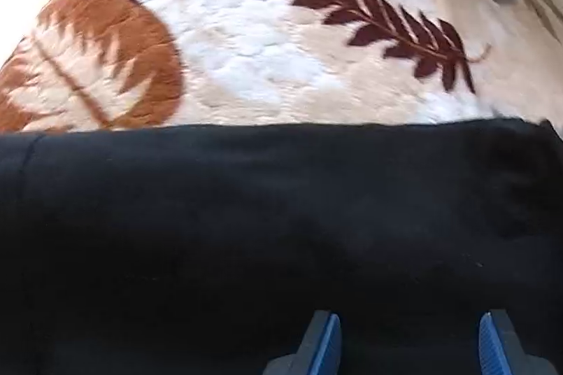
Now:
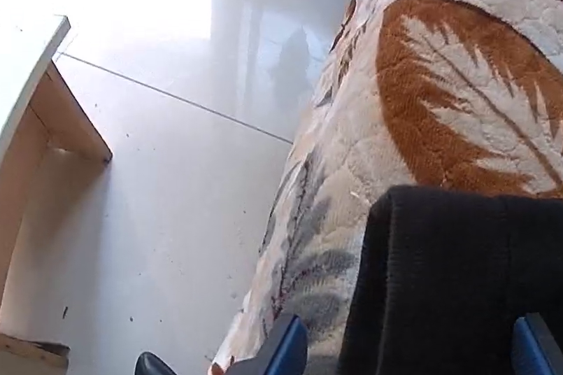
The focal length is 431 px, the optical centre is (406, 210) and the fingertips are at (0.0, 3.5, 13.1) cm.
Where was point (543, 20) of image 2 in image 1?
out of view
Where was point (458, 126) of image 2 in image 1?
[20, 100]
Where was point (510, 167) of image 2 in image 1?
[53, 122]
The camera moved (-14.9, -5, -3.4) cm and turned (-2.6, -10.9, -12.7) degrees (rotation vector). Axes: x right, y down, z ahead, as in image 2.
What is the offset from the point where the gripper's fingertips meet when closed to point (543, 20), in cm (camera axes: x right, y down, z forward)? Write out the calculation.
Match in image 1: out of view, so can't triangulate
Depth ~ 22.8 cm
Right of the camera ~ 8.1 cm
Down from the camera ~ -11.2 cm
Offset = (right, down, depth) - fingertips = (8.1, -11.2, 22.8) - (0.0, 3.5, 13.1) = (8.1, -14.7, 9.7) cm
Between the fingers? no
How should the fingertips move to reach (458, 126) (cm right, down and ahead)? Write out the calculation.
Match in image 1: (20, 100)
Lens distortion: too large to triangulate
Depth ~ 18.6 cm
Right of the camera = (x - centre x) * depth / focal length = (458 - 406) * 18.6 / 431 = 2.2 cm
Down from the camera = (y - centre y) * depth / focal length = (126 - 210) * 18.6 / 431 = -3.6 cm
Offset = (right, down, depth) - fingertips = (2.2, -3.6, 18.6) - (0.0, 3.5, 13.1) = (2.2, -7.1, 5.5) cm
Between the fingers? no
